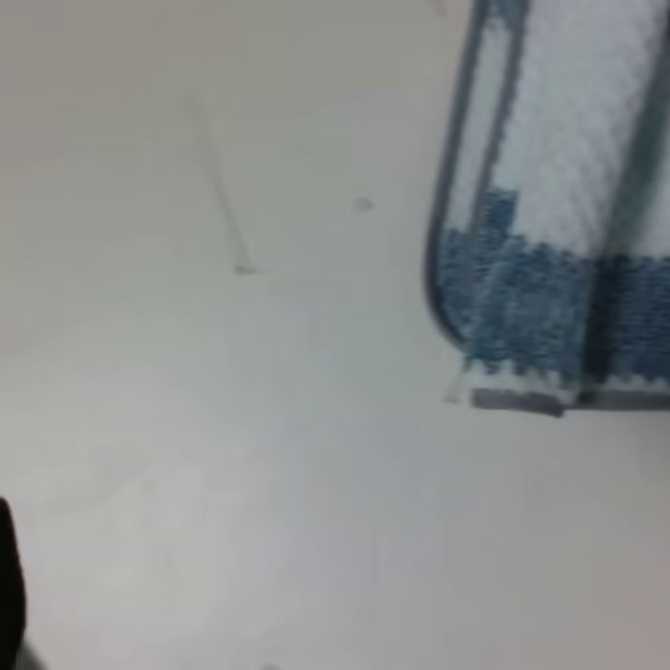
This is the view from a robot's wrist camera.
- If the end effector should aim straight at the towel at pixel (x=602, y=122), what in-plane move is needed in cm?
= right by 8, up by 3
- How far forward must the end effector still travel before its fingertips draw even with the towel at pixel (x=602, y=122) in cm?
= 17
